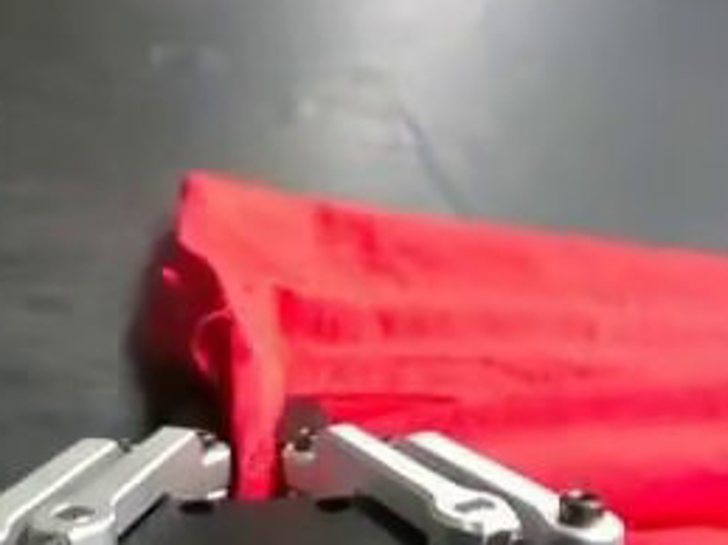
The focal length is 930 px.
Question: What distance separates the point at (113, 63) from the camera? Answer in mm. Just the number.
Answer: 372

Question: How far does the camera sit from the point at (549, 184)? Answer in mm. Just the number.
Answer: 359

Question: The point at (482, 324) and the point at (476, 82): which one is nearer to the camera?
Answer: point at (482, 324)

